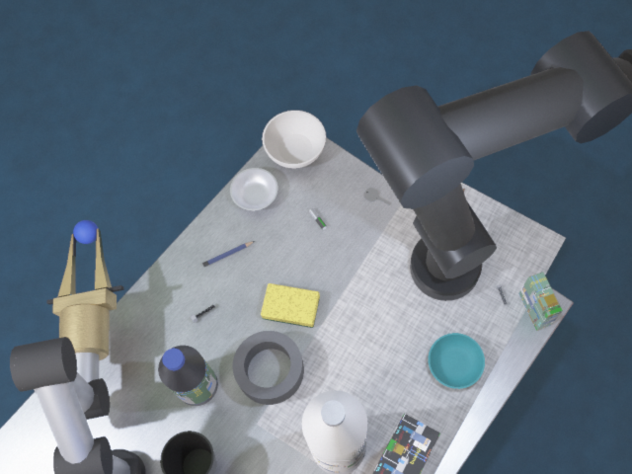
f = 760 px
Q1. how far away is the bowl at (293, 138) from the camera in this shot
Use a full sentence.
A1. From the viewpoint of this photo, the bowl at (293, 138) is 1.46 m away.

Q2. If I'm looking through this camera, how far away is the spot at pixel (573, 111)? Use a full sentence.
A2. Looking through the camera, the spot at pixel (573, 111) is about 0.90 m away.

Q3. Where along the depth axis is the sponge at (290, 305), counting from the camera? Tell me briefly.
A3. The sponge at (290, 305) is at a depth of 1.31 m.

Q4. Could you tell me how far apart the bottle at (336, 432) and the bowl at (293, 138) really are? Use a full sentence.
A4. Between the bottle at (336, 432) and the bowl at (293, 138), the distance is 0.66 m.

Q5. What's the depth to the bottle at (336, 432)? Use a full sentence.
A5. The photo places the bottle at (336, 432) at a depth of 0.97 m.

Q6. Which is the closer of the two, the spot at pixel (572, 164) or the spot at pixel (273, 425)? Use a full sentence.
A6. Out of the spot at pixel (572, 164) and the spot at pixel (273, 425), closest to the camera is the spot at pixel (273, 425).

